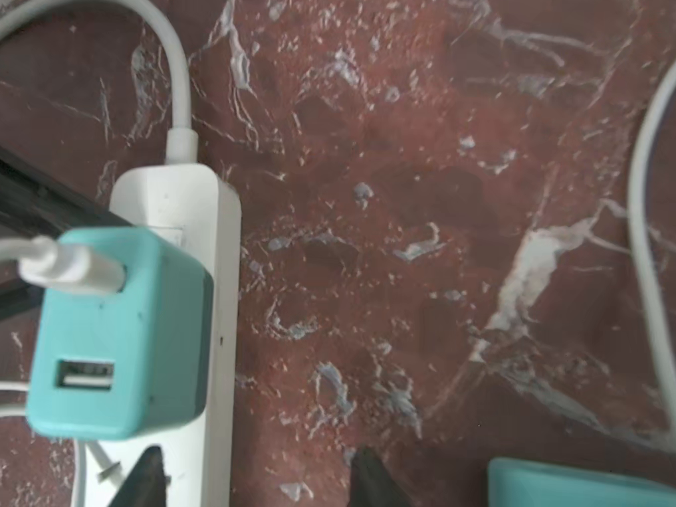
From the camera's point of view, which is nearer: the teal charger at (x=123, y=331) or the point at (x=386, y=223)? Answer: teal charger at (x=123, y=331)
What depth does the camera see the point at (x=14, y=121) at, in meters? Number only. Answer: 0.183
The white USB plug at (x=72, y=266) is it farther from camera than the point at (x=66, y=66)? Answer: no
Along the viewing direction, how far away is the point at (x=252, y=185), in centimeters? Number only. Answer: 16.6
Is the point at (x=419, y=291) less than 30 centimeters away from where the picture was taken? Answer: yes
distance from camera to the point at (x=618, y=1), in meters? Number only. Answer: 0.170
